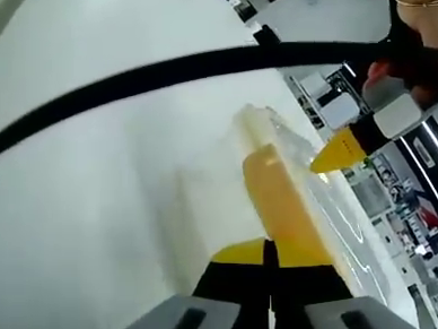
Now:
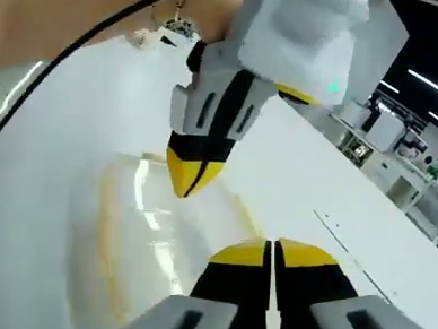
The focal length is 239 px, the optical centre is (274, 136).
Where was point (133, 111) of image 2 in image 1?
[168, 23]
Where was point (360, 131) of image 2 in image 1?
[316, 102]
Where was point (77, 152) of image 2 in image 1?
[124, 54]
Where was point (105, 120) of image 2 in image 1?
[145, 24]
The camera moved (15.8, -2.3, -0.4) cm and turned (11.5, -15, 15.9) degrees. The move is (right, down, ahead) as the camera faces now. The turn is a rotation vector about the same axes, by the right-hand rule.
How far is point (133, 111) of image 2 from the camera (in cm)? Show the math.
In image 1: (168, 23)
Lens distortion: too large to triangulate
Depth by eye ≈ 40.2 cm
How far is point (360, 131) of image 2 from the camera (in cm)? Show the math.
In image 1: (316, 102)
Lens distortion: too large to triangulate
Depth by eye ≈ 265.7 cm
